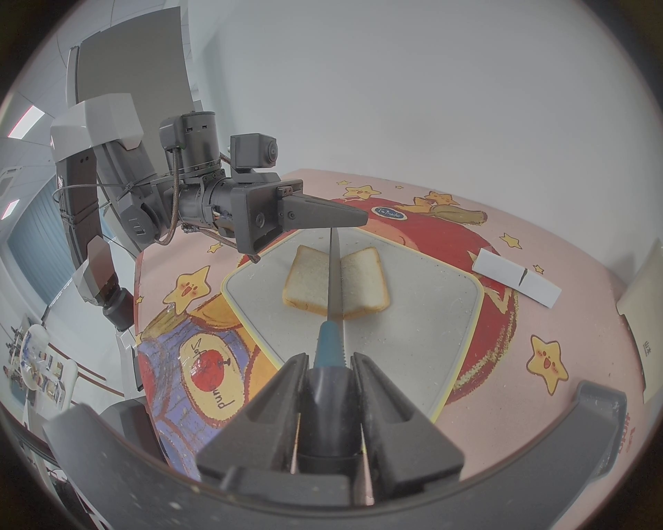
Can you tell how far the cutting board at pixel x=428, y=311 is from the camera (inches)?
6.0 in

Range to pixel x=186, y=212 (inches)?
5.8 in

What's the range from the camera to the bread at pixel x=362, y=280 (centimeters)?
17.6 cm

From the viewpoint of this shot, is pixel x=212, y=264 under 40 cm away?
yes

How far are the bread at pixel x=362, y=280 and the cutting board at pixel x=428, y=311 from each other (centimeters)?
7.0 cm

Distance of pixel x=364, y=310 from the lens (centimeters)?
15.3 cm

